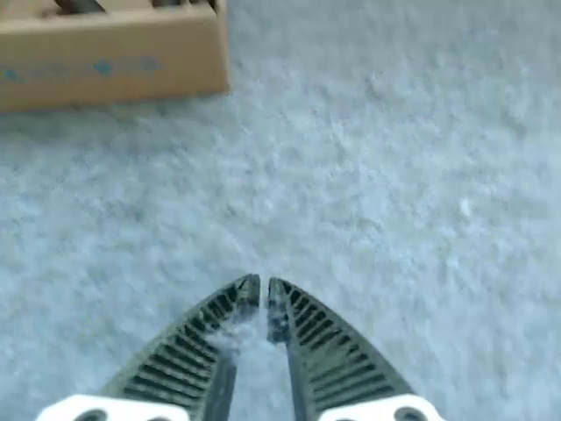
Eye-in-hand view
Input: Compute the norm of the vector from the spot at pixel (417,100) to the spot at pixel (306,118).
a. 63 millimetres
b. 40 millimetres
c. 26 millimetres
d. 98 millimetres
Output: a. 63 millimetres
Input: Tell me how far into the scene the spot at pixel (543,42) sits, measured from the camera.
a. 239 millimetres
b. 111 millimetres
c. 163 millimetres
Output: a. 239 millimetres
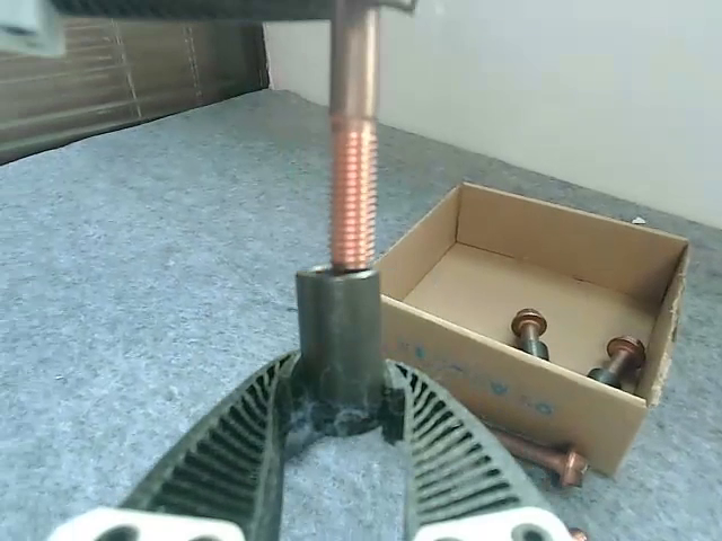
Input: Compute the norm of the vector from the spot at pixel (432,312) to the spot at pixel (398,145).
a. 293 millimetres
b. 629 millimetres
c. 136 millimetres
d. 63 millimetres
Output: a. 293 millimetres
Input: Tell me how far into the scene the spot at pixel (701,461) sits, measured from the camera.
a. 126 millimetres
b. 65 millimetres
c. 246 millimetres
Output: c. 246 millimetres
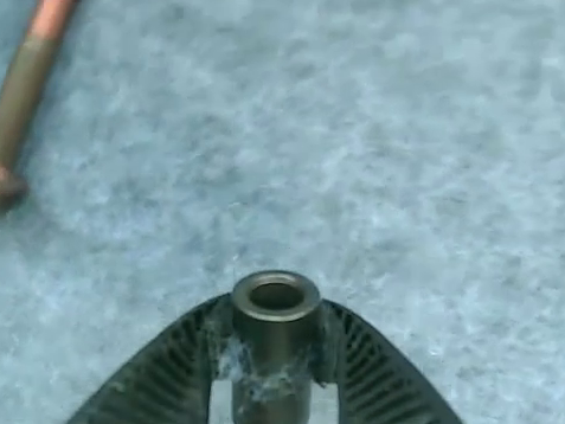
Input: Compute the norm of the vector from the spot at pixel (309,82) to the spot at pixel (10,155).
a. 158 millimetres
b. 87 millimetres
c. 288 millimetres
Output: b. 87 millimetres
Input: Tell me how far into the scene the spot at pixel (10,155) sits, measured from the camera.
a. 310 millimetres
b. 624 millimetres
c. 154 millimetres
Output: c. 154 millimetres
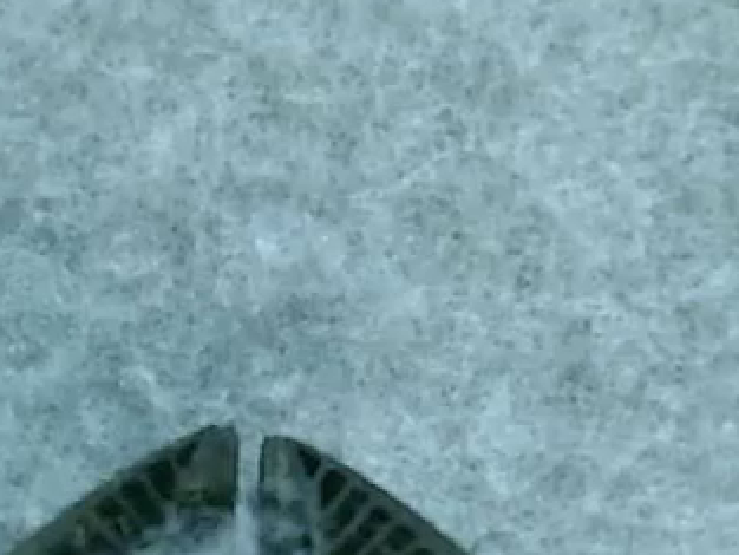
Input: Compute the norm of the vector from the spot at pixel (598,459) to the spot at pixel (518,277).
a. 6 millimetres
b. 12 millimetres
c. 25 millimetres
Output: c. 25 millimetres
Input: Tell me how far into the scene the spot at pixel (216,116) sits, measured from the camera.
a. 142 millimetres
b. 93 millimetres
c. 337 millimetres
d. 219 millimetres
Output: a. 142 millimetres
